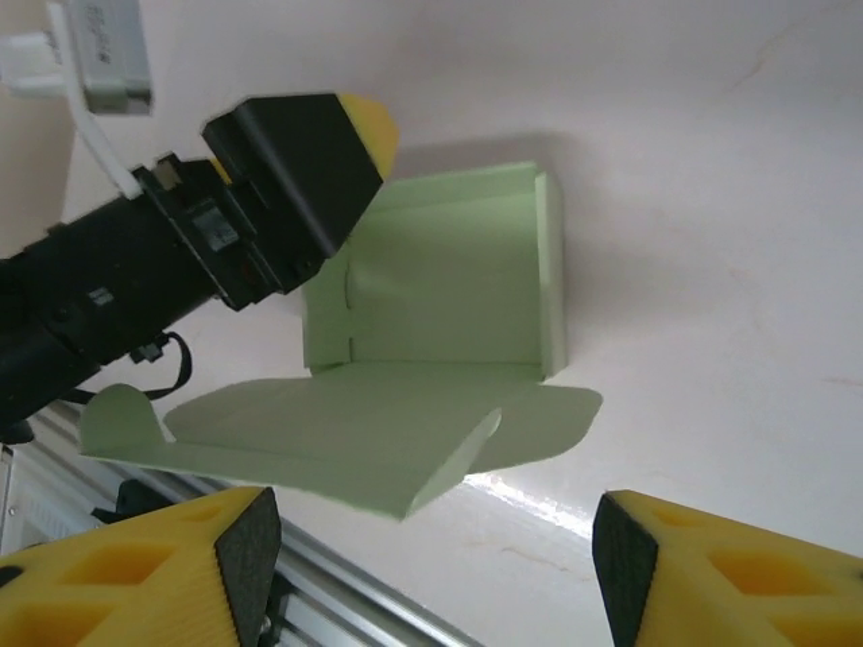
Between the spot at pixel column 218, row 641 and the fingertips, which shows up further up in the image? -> The fingertips.
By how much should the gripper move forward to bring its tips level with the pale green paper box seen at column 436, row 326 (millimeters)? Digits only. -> 226
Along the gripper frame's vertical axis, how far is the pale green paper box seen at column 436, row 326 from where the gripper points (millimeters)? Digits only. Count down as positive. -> 78
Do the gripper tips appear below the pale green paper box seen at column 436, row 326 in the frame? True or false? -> True.
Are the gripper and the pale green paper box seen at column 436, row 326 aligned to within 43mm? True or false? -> False.
